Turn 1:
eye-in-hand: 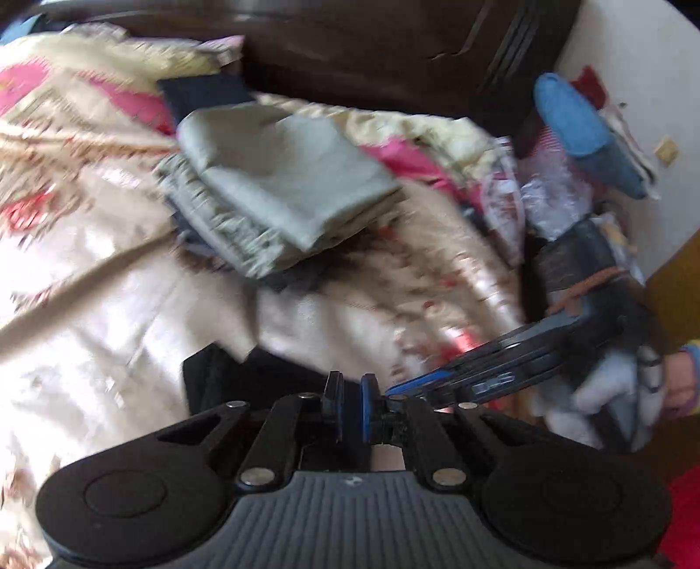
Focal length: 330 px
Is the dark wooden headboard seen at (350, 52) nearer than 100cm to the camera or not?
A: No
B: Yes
B

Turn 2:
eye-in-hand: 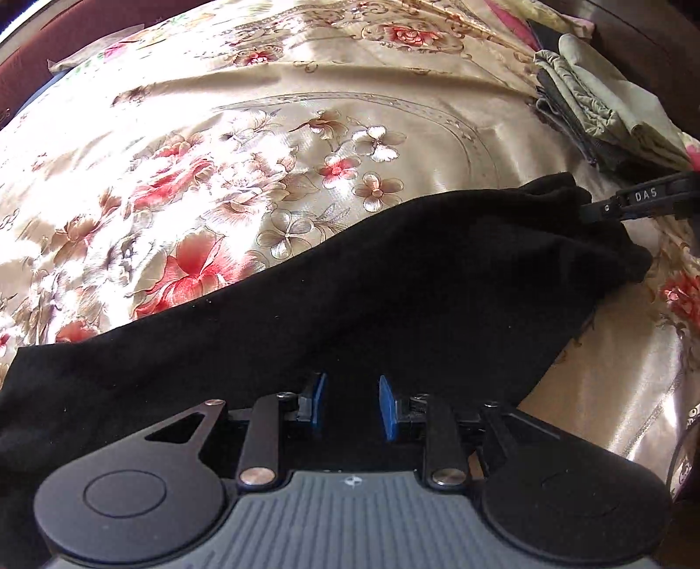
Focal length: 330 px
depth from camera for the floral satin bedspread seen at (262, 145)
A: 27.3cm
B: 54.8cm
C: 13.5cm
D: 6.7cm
A

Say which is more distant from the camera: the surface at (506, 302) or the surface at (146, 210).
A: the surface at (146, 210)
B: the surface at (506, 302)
A

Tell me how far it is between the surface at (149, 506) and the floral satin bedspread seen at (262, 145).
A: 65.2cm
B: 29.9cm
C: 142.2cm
B

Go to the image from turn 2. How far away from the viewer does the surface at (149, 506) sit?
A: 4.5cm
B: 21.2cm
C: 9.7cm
A

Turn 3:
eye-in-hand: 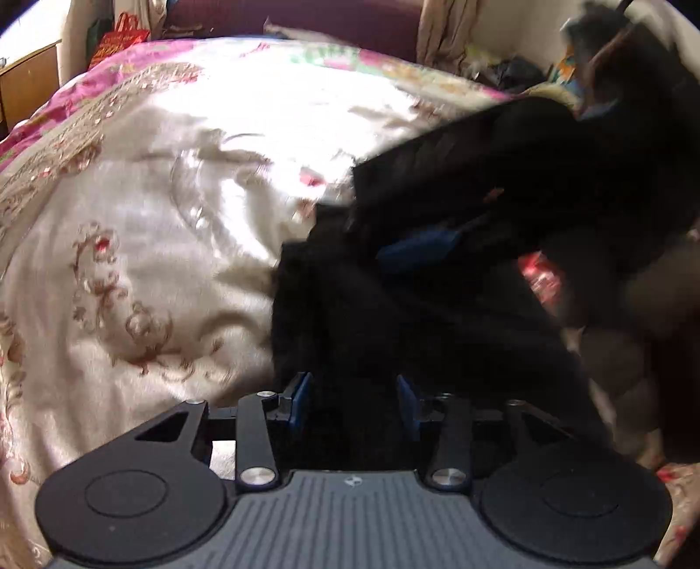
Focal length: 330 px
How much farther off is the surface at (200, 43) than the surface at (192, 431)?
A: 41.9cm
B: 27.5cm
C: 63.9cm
C

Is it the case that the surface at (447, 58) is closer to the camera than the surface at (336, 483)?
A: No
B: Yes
A

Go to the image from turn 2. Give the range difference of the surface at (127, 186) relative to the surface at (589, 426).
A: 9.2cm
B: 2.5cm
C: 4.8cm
A

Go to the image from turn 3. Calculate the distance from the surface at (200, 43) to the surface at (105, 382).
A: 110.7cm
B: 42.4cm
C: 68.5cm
A

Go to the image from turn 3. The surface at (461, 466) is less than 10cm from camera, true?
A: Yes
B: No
A

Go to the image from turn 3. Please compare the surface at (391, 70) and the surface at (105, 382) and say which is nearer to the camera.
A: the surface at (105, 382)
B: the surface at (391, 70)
A

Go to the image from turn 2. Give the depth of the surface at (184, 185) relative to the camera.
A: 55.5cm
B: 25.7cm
B

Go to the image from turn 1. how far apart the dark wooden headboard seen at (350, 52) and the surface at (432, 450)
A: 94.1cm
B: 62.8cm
B

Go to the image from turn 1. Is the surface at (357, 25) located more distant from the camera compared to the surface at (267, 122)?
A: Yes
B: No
A

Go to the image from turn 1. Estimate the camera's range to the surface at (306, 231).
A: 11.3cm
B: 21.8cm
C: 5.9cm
B

